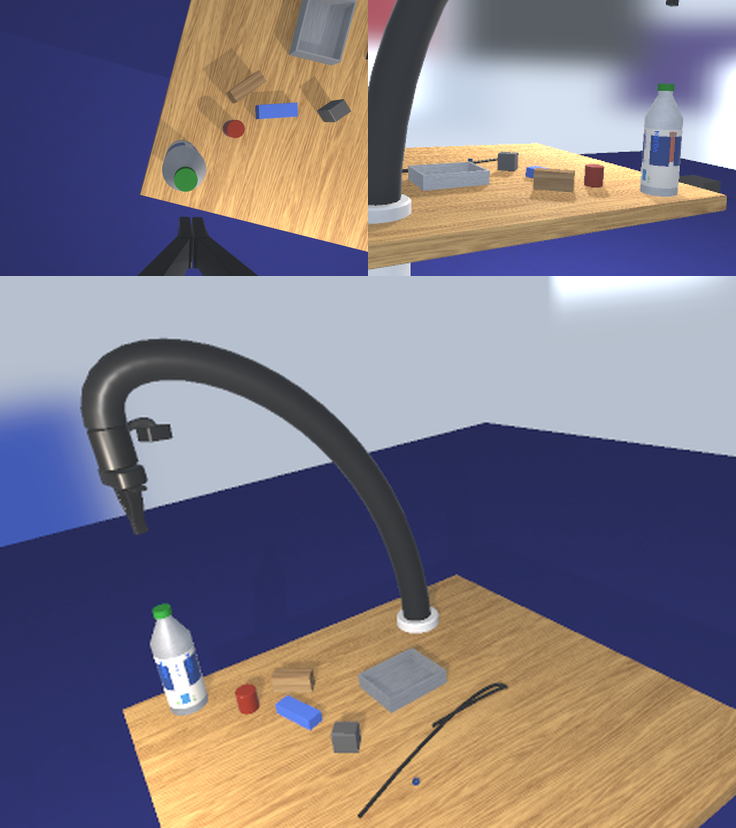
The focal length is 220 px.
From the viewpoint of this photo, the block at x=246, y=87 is 17.1 inches away.
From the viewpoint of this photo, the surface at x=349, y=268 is 53.4 inches away.
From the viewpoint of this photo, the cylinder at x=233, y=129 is 17.1 inches away.
